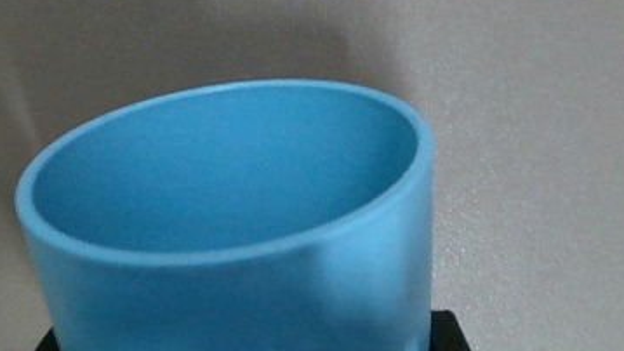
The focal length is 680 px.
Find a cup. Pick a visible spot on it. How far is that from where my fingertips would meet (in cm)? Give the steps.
Where the fingertips would meet: at (259, 334), depth ≈ 16.4 cm
Cup: at (226, 320), depth ≈ 9.5 cm
Ahead = object depth - fingertip depth = 9.5 - 16.4 = -6.9 cm
Right of the fingertips ≈ 0.0 cm
Down from the fingertips ≈ -2.7 cm
Total distance = sqrt(ahead^2 + right^2 + down^2) = sqrt((-6.9)^2 + 0.0^2 + (-2.7)^2) = 7.4 cm
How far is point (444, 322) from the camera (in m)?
0.144
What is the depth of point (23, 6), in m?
0.162
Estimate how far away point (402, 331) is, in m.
0.114
